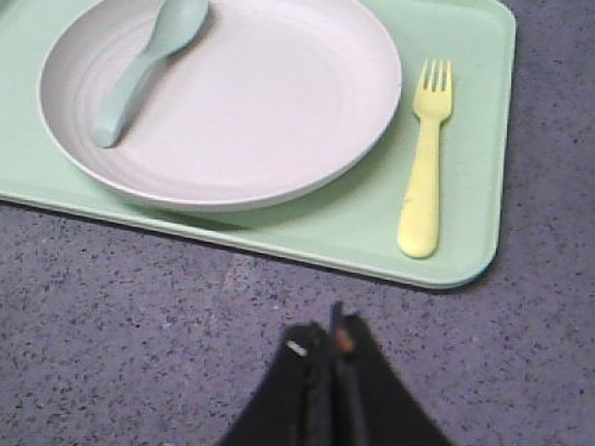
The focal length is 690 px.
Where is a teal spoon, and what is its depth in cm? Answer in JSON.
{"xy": [180, 20], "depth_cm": 48.5}
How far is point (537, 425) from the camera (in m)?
0.32
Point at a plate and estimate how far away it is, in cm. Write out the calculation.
Position in the image: (282, 94)
Edges: (39, 88), (400, 88)
Span in the image = 400 - 39 = 361 px
Real span ~ 22.1 cm
Distance from the camera = focal length * real span / span in the image = 690 * 22.1 / 361 = 42.2 cm
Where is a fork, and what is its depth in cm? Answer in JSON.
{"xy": [419, 220], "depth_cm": 38.1}
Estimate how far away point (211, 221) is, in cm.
39.2
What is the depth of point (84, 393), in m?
0.33
